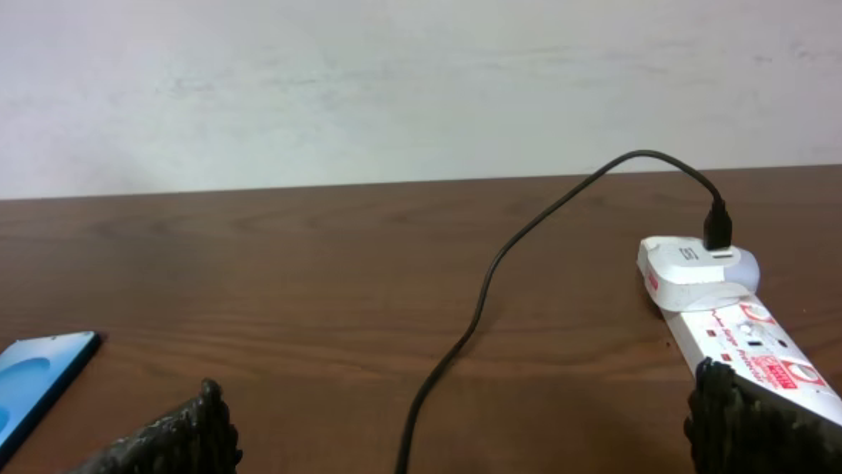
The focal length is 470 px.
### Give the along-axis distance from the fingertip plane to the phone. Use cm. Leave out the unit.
21.9

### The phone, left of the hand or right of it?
left

